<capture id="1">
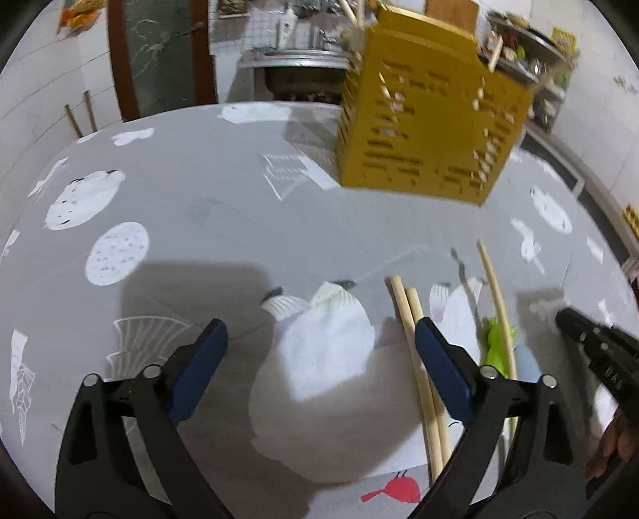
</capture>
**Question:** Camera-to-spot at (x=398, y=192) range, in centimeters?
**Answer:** ~20.1 cm.

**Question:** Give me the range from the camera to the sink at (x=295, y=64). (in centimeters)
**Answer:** ~65.7 cm.

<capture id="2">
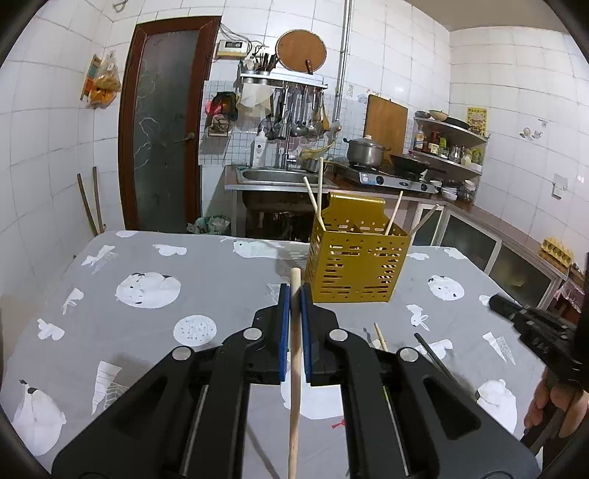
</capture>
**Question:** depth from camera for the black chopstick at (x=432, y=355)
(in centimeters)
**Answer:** ~25.8 cm.

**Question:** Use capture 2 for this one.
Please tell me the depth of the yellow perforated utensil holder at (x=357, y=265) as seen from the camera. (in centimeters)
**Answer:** ~34.0 cm.

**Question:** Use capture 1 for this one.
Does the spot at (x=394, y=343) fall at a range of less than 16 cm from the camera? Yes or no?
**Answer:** Yes.

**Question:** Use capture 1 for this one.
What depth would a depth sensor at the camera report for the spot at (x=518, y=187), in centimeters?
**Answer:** ~24.6 cm.

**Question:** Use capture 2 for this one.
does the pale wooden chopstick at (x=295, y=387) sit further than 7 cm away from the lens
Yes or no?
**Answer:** Yes.

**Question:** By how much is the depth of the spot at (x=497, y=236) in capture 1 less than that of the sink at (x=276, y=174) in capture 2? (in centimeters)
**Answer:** 110.9 cm.

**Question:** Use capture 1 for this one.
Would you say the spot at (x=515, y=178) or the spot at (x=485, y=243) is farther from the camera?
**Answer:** The spot at (x=515, y=178).

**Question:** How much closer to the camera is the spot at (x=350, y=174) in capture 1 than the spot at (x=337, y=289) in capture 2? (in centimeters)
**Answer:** 16.7 cm.

